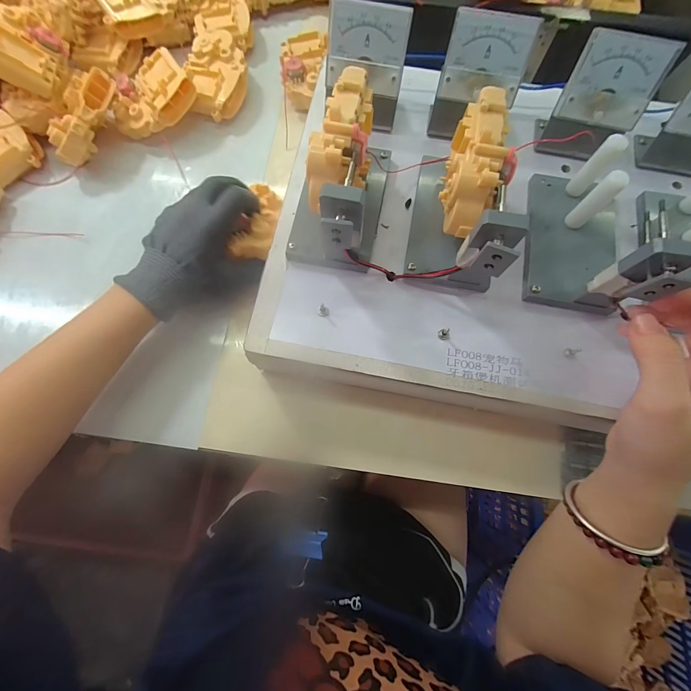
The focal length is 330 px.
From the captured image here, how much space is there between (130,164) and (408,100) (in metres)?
0.319

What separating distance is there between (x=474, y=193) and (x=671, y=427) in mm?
174

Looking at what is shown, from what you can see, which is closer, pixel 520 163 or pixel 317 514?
pixel 520 163

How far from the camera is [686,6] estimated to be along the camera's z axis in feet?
1.358

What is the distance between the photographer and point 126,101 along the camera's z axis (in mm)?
363

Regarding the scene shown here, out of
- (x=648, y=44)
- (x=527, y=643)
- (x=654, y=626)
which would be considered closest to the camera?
(x=648, y=44)

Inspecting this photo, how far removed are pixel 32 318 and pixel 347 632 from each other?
41.0 cm

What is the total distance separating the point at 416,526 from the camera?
40.1 cm

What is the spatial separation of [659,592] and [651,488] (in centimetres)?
88.1

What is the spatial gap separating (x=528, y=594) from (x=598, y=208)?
1.053 feet

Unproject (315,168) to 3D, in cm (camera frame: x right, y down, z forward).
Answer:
(-2.0, -11.7, 21.9)

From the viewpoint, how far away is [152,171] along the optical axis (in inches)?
15.17

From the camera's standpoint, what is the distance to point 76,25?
37.7 cm

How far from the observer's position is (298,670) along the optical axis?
20.4cm

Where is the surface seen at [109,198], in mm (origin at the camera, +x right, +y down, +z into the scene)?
(-268, -168, 376)

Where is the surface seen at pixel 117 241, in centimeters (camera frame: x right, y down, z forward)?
(-25.2, -11.5, 36.5)

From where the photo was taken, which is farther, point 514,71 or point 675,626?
point 675,626

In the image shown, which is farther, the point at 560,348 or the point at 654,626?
the point at 654,626

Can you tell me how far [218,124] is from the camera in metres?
0.400

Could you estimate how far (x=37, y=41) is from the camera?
351 mm

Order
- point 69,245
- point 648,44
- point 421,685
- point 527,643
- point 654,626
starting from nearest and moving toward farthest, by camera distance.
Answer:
point 421,685 < point 648,44 < point 527,643 < point 69,245 < point 654,626

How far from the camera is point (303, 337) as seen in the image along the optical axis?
0.263 metres

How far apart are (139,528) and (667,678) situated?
3.920 ft
